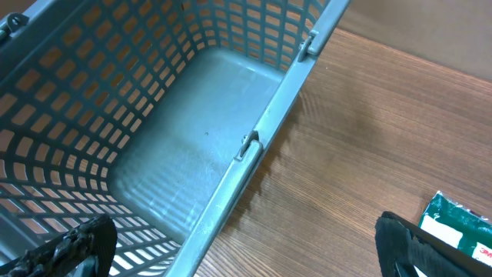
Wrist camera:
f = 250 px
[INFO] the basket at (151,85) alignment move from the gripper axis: Left: 0.170 metres / down: 0.037 metres.
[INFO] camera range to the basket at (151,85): 0.444 metres.
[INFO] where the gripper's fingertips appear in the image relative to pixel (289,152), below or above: Below.
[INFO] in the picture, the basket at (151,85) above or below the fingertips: Above.
